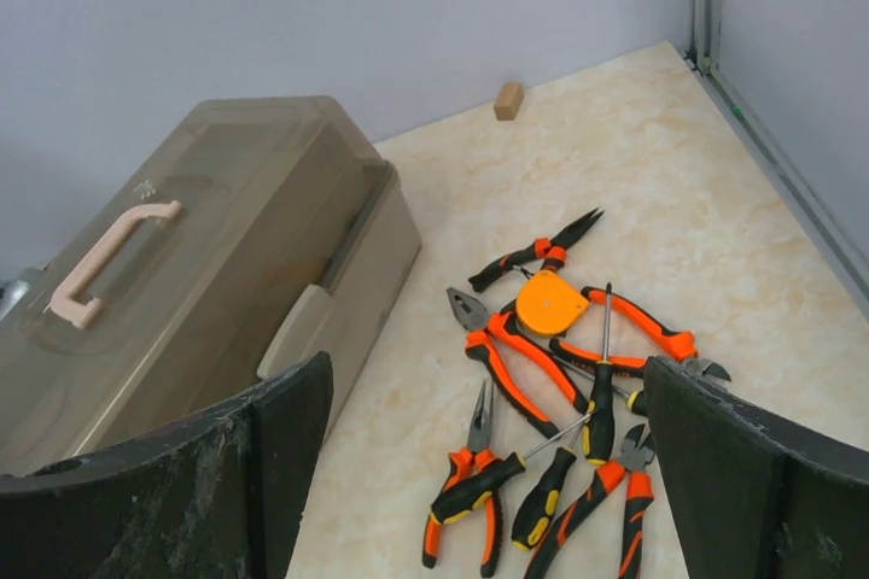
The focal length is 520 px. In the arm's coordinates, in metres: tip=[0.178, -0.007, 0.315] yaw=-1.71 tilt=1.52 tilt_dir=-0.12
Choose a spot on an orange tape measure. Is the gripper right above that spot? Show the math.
Orange tape measure: at (547, 302)
Where the gripper would land: (614, 561)
Gap right in the image ≈ -0.031 m
Gap up in the image ≈ 0.219 m
Image right, in the arm's axes = (cos(yaw), sin(yaw)) = (cos(-1.71), sin(-1.71)) = (-0.139, -0.990)
Image up, in the arm's axes = (-sin(yaw), cos(yaw)) = (0.990, -0.139)
Move = gap right × image right + gap up × image up = -0.031 × (-0.139, -0.990) + 0.219 × (0.990, -0.139) = (0.221, 0.000) m
New position = tip + move = (0.178, -0.007) + (0.221, 0.000) = (0.399, -0.007) m
Distance to move = √(0.221² + 0.000²) = 0.221 m
Lined up (within 0.02 m)? 0.221 ≥ 0.02, so no
